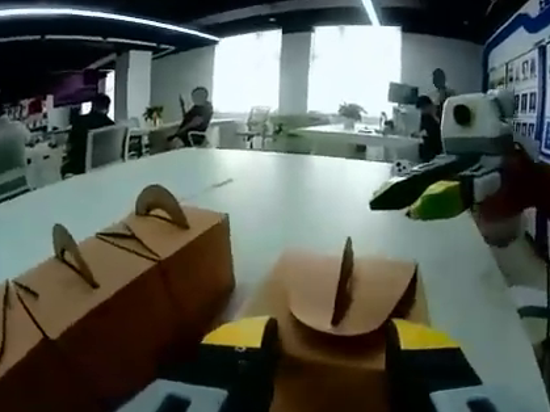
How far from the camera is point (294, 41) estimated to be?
428.4 centimetres

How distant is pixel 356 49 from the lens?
155.20 inches

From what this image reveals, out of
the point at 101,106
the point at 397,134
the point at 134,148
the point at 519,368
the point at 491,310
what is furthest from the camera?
the point at 134,148

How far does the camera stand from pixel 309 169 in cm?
82.1

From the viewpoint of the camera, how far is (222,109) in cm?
520.7

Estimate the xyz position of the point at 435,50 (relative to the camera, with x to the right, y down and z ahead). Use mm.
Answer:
(2456, -2511, 3367)

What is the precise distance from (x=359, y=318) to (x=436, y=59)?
4756 millimetres

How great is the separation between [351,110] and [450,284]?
3297 millimetres

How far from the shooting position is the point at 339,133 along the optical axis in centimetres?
255.9

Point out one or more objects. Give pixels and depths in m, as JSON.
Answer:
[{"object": "lone brown paper box", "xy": [336, 333], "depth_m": 0.108}, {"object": "white table", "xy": [277, 204], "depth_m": 0.539}]

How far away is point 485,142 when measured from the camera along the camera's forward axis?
207 millimetres

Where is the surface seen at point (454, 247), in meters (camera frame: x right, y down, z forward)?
(0.264, 0.065, 0.347)

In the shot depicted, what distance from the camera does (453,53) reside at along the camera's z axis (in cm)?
323.1

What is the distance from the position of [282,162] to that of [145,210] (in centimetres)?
72.3

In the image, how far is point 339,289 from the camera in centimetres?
12.9

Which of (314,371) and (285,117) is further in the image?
(285,117)

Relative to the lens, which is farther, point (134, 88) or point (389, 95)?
point (134, 88)

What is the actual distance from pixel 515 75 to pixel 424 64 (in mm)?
1922
